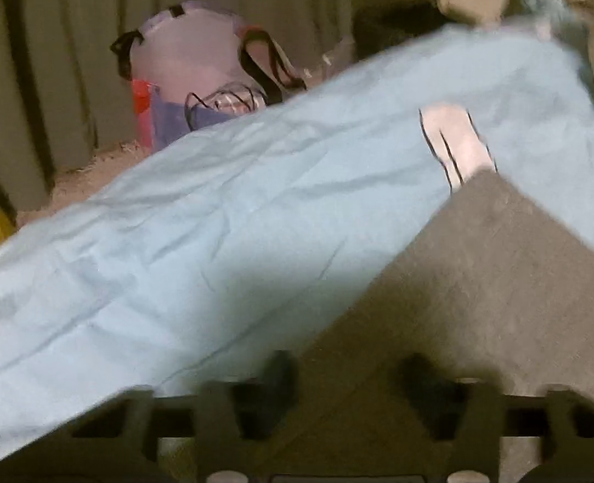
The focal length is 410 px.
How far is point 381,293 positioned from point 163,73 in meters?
0.75

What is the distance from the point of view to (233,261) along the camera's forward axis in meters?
0.18

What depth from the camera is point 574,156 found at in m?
0.21

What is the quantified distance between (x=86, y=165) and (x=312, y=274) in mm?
916

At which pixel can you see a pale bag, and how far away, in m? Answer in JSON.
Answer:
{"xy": [194, 52], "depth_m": 0.753}

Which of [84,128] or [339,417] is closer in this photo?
[339,417]

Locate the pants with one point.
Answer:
[507,289]

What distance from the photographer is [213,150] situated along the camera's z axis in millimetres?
219

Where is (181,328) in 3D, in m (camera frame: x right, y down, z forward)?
(-0.048, 0.035, 0.160)

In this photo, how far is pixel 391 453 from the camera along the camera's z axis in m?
0.12

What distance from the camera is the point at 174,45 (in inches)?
30.02

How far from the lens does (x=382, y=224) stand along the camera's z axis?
0.609ft

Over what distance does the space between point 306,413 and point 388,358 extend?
3.6cm

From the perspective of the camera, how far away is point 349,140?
219 mm

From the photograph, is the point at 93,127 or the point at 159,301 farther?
the point at 93,127

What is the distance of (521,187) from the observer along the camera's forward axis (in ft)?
0.65

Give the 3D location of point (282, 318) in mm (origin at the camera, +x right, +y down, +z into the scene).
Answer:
(-6, 30, 160)

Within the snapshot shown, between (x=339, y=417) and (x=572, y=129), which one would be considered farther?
(x=572, y=129)

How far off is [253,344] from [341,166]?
10.4cm
